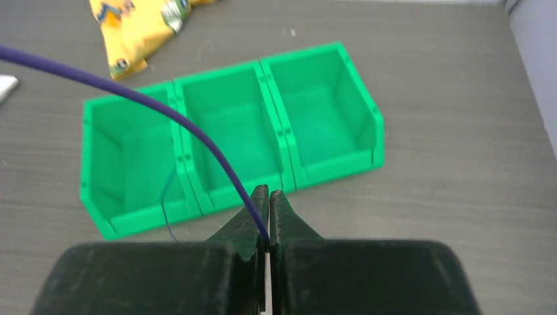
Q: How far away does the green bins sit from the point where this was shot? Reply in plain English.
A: The green bins appears at a camera distance of 42.8 centimetres.
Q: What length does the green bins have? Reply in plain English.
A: The maximum extent of the green bins is roughly 18.4 centimetres.
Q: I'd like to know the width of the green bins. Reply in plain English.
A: The width across the green bins works out to 11.9 centimetres.
